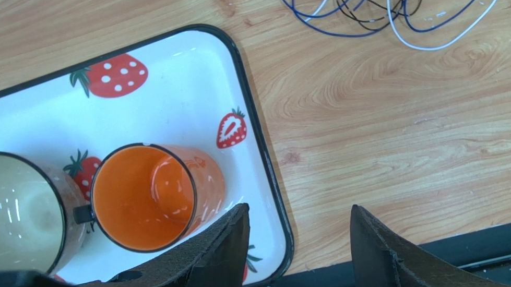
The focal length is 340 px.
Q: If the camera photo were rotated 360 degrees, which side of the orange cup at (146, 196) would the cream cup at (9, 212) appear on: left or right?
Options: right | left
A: left
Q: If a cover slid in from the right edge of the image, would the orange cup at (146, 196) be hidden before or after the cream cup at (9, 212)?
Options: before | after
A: before
